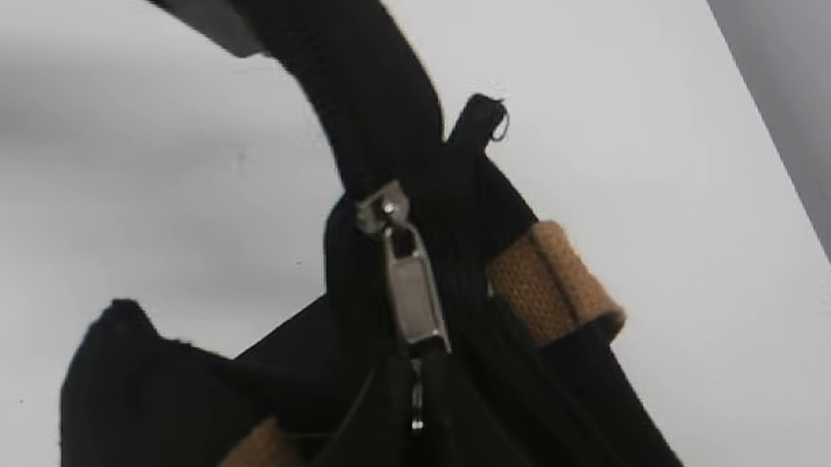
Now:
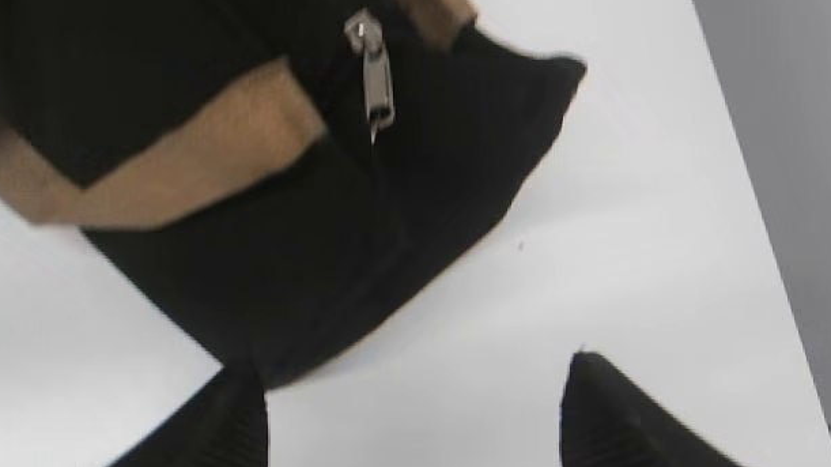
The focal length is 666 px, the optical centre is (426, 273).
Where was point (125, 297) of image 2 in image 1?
out of view
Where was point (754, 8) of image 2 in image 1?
out of view
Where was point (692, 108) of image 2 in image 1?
out of view
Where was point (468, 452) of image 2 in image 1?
out of view
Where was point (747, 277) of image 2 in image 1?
out of view
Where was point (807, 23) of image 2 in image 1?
out of view
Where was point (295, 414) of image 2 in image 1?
out of view
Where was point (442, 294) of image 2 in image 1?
out of view
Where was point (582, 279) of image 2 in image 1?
out of view
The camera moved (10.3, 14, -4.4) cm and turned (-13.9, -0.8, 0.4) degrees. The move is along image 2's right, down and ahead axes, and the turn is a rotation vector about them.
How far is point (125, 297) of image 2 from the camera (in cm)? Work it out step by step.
Same point in image 1: out of view, so can't triangulate
Estimated depth ~ 32.9 cm
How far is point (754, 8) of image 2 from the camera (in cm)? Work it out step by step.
Same point in image 1: out of view, so can't triangulate
Estimated depth ~ 49.8 cm
